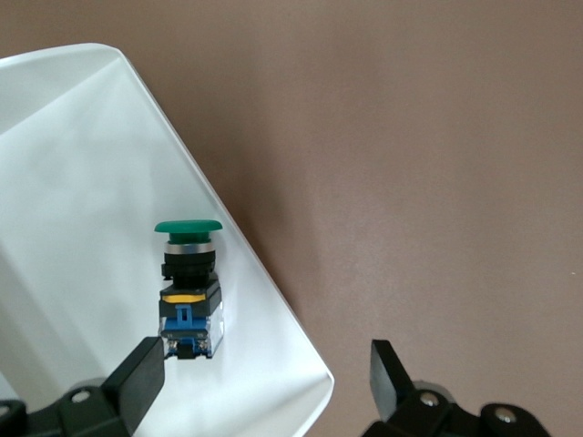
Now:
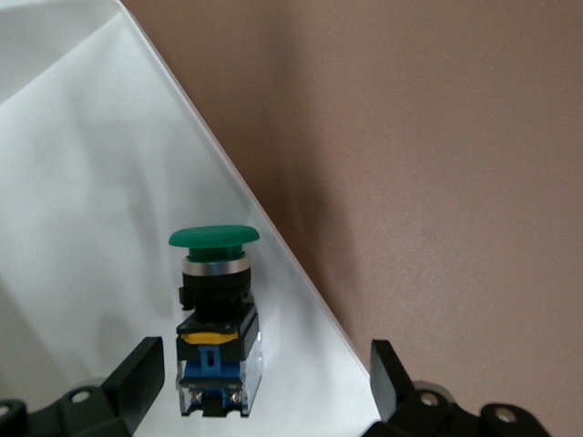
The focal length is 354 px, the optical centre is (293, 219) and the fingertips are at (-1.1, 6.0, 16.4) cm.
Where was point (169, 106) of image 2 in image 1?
[155, 130]
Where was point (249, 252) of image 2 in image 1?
[214, 239]
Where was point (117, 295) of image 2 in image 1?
[107, 275]
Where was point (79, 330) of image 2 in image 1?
[78, 306]
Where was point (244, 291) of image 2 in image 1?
[210, 267]
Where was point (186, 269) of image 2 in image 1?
[167, 249]
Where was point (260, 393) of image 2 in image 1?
[222, 347]
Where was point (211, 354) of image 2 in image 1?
[185, 311]
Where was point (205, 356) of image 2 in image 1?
[180, 313]
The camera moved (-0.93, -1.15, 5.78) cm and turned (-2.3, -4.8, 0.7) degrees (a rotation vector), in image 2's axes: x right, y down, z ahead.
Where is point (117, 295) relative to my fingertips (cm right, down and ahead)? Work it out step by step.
Same point in image 1: (107, 275)
Lens distortion: small
Without the rotation = (107, 275) rotated by (2.3, 4.8, -0.7) degrees = (145, 261)
Parallax in y = 261 - 295 = -34 px
Pixels from centre = 261 - 219 = 42 px
Depth = (focal length · move down - pixels from centre · move ahead) / parallax = (354 · (-1.15) - 42 · 5.78) / (-34) = (-407.1 - 242.76) / (-34) = -649.86 / (-34) = 19.1 cm
Right of the camera = (x - centre x) · depth / focal length = (117 - 293) · 19.1 / 354 = -9.5 cm
Down from the camera = (y - centre y) · depth / focal length = (295 - 219) · 19.1 / 354 = 4.1 cm
Offset = (right, down, depth) - fingertips = (-9.5, 4.1, 19.1) - (-1.1, 6.0, 16.4) = (-8.4, -1.9, 2.7) cm
Between the fingers? no
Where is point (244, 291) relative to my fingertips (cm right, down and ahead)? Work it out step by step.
Same point in image 1: (210, 267)
Lens distortion: small
Without the rotation = (210, 267) rotated by (2.3, 4.8, -0.7) degrees = (242, 253)
Parallax in y = 253 - 291 = -38 px
Pixels from centre = 253 - 219 = 34 px
Depth = (focal length · move down - pixels from centre · move ahead) / parallax = (354 · (-1.15) - 34 · 5.78) / (-38) = (-407.1 - 196.52) / (-38) = -603.62 / (-38) = 15.9 cm
Right of the camera = (x - centre x) · depth / focal length = (244 - 293) · 15.9 / 354 = -2.2 cm
Down from the camera = (y - centre y) · depth / focal length = (291 - 219) · 15.9 / 354 = 3.2 cm
Offset = (right, down, depth) - fingertips = (-2.2, 3.2, 15.9) - (-1.1, 6.0, 16.4) = (-1.1, -2.8, -0.5) cm
Between the fingers? no
